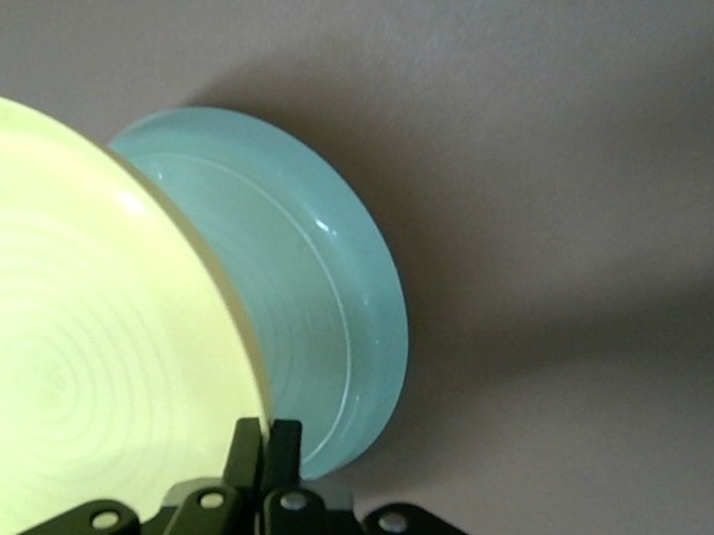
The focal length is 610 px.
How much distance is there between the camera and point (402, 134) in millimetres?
219

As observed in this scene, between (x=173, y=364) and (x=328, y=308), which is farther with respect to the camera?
(x=328, y=308)

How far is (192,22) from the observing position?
238 millimetres

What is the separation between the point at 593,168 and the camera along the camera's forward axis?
19.9 cm

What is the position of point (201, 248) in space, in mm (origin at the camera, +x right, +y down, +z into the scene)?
(-39, -5, 149)

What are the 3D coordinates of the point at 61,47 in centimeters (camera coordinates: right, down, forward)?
(-13.7, -10.2, 26.7)

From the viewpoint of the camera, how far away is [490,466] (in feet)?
0.815

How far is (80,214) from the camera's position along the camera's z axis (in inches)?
6.19

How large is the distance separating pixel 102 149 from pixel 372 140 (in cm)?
11.0

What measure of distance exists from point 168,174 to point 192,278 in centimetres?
9.7

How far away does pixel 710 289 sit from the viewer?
0.648 feet

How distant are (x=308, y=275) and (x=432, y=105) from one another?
0.255 feet

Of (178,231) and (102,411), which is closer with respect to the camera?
(178,231)

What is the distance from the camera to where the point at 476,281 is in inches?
8.91

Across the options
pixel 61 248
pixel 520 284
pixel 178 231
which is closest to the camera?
pixel 178 231

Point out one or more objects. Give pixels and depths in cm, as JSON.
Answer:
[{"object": "green plate", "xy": [311, 314], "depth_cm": 23.5}, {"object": "yellow plate", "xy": [27, 330], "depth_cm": 17.8}]

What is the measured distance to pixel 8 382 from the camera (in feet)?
0.613

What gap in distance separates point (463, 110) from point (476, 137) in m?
0.010
